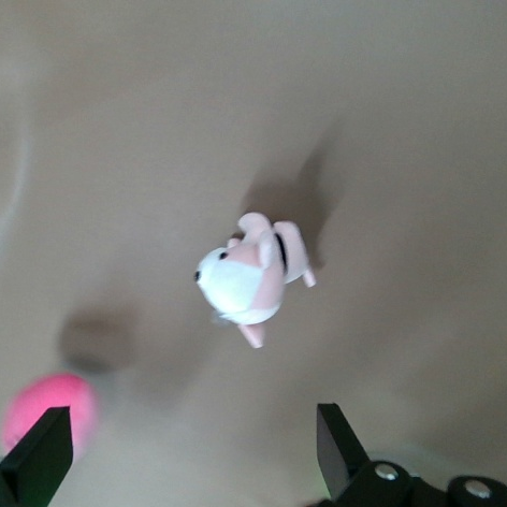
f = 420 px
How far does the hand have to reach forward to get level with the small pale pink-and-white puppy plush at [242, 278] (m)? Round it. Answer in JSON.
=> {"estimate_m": 0.34}
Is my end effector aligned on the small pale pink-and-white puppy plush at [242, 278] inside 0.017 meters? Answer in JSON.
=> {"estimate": false}
